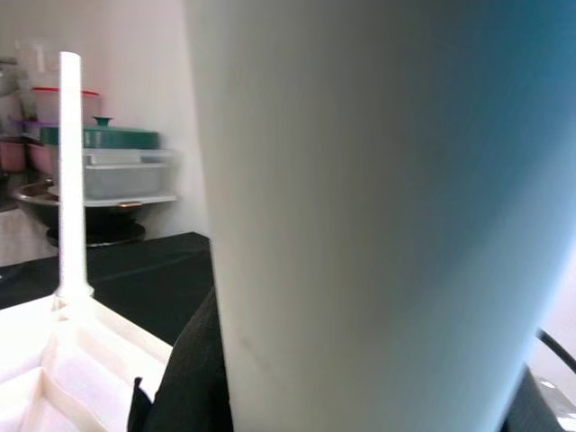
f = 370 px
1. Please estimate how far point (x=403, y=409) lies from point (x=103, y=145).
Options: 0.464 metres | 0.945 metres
0.945 metres
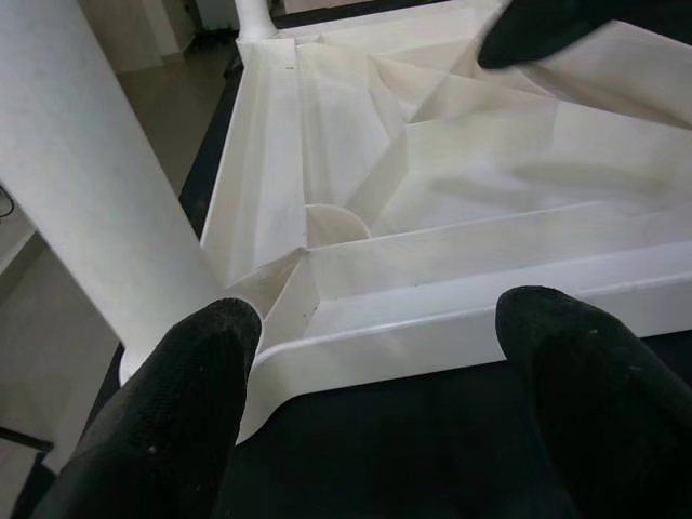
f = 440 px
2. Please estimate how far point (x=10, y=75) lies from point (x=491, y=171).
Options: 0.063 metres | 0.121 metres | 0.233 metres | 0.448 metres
0.233 metres
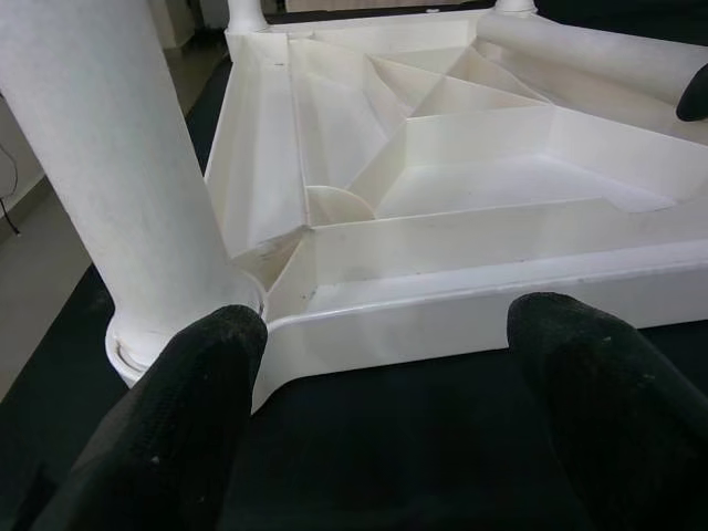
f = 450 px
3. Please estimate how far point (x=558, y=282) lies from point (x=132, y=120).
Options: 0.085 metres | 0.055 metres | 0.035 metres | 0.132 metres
0.132 metres
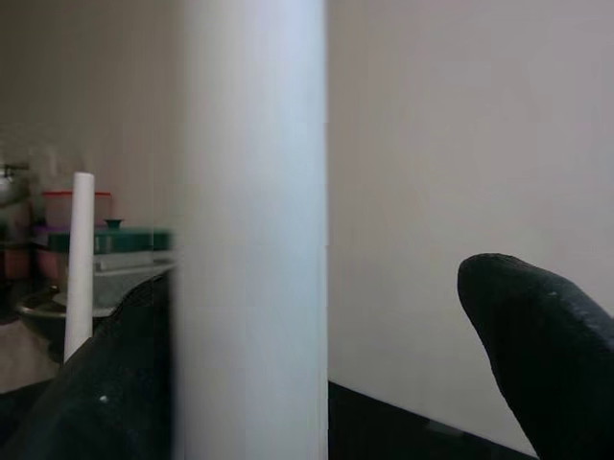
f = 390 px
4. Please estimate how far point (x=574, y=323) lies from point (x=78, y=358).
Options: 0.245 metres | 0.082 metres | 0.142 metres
0.082 metres
